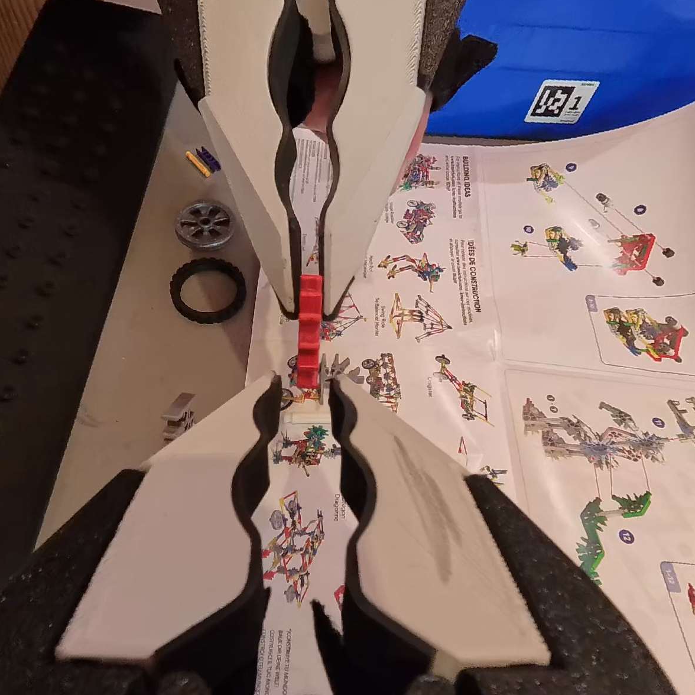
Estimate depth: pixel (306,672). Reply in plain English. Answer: The distance between the lens and pixel (306,672) is 180 mm.
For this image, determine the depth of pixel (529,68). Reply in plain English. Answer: The depth at pixel (529,68) is 364 mm.
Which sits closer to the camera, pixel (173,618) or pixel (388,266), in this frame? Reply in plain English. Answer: Of pixel (173,618) and pixel (388,266), the lower depth value goes to pixel (173,618).
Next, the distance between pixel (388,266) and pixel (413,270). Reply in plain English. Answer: Going straight from pixel (388,266) to pixel (413,270) covers 16 mm.
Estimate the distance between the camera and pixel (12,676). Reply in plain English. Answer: The z-distance from the camera to pixel (12,676) is 50 mm.
